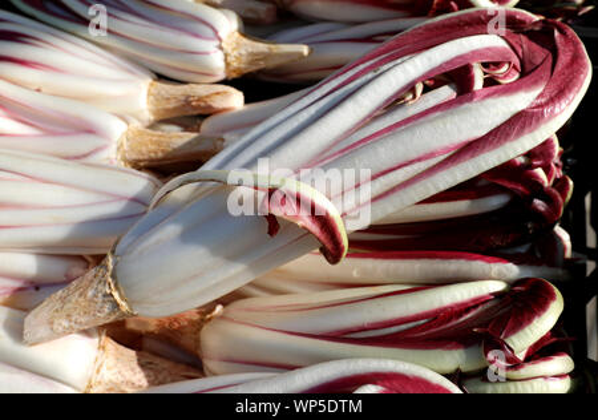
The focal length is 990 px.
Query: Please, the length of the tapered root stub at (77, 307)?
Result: 4.5 cm
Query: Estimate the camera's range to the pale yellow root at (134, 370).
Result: 44.6 cm
